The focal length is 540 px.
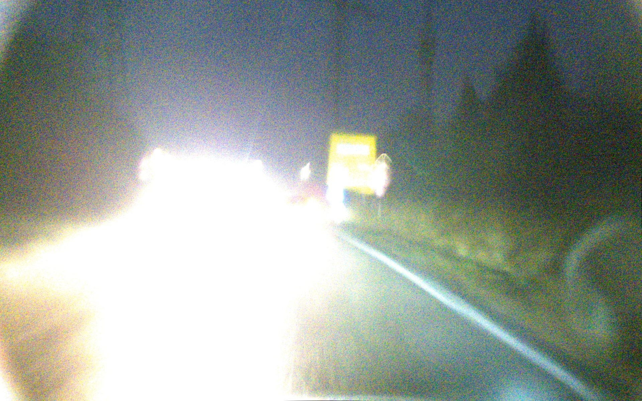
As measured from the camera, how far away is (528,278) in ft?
36.6

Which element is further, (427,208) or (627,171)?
(427,208)

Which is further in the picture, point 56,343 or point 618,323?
point 618,323

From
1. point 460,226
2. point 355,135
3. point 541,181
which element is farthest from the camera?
point 355,135

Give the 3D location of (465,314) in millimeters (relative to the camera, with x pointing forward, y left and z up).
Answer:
(7153, -1843, -1483)

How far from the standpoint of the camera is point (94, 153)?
31.3 m

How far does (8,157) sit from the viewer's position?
73.4 ft

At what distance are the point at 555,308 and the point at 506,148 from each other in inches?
546

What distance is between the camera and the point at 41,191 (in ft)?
77.1

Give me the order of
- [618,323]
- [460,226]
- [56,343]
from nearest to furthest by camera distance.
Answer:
[56,343], [618,323], [460,226]

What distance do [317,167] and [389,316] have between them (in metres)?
34.0

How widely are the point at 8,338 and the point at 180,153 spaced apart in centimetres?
2502

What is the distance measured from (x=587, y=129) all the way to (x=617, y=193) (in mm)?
1963

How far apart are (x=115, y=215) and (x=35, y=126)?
26.0 feet

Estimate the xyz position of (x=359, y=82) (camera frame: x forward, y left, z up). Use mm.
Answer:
(40298, -2465, 8175)

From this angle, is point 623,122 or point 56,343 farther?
point 623,122

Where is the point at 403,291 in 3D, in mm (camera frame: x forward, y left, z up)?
(8832, -1255, -1466)

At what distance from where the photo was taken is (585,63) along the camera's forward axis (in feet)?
47.6

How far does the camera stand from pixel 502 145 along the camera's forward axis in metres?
21.3

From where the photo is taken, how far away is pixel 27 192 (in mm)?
22547

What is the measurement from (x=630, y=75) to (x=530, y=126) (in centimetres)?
640

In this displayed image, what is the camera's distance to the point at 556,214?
1598 centimetres

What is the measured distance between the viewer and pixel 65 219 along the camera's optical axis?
2295 cm
